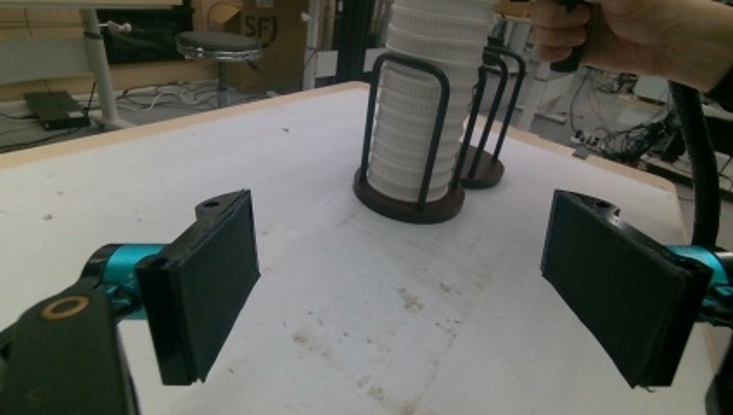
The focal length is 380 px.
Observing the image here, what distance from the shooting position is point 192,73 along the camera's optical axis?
2.624 meters

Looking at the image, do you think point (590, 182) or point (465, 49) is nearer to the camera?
point (465, 49)

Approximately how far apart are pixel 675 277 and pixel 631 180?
20.73 inches

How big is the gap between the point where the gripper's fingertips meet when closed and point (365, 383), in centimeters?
12.0

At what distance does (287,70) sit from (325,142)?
2.453m

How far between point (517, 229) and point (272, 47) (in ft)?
8.436

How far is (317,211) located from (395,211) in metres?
0.066

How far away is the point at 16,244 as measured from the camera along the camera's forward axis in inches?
9.44

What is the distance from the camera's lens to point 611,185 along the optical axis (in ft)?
1.532

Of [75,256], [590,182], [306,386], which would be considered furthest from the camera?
[590,182]

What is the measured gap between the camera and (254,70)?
2534 millimetres

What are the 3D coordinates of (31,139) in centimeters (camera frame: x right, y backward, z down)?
(-147.5, -164.0, -30.0)

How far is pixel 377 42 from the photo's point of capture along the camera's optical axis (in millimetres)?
2836

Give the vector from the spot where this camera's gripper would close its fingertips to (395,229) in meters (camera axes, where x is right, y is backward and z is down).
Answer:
(0.014, -0.203, 0.016)

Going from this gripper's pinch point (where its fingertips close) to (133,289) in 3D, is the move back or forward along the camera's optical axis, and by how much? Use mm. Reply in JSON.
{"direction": "back", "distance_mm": 49}

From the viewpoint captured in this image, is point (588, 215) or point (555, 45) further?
point (555, 45)

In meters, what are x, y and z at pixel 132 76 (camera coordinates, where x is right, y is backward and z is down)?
(-1.475, -2.341, -0.820)

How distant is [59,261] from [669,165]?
121.16 inches

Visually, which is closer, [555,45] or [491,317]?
[491,317]

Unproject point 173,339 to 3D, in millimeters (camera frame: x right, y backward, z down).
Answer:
(-32, -61, 22)

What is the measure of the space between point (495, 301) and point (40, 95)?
2.522 meters

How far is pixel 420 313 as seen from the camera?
0.781 feet

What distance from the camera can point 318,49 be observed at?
7.386 feet

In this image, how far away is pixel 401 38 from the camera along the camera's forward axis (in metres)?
0.277

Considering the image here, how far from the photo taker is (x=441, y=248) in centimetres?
30.2

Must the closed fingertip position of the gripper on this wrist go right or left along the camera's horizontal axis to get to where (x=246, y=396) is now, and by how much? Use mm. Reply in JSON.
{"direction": "left", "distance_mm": 67}

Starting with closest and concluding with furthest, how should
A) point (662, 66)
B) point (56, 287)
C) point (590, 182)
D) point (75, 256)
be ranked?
point (56, 287) → point (75, 256) → point (662, 66) → point (590, 182)
